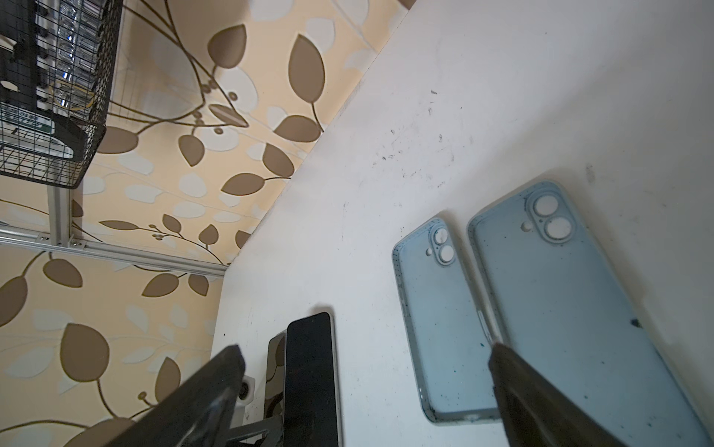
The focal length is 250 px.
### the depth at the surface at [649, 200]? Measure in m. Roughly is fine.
Around 0.14 m.

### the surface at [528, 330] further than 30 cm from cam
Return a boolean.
False

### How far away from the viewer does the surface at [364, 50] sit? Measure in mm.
478 mm, roughly.

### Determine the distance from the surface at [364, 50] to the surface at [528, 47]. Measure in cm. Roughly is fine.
Straight line: 33 cm.

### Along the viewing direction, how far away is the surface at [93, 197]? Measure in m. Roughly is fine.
That's 0.62 m.

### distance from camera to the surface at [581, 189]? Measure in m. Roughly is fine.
0.17 m from the camera.

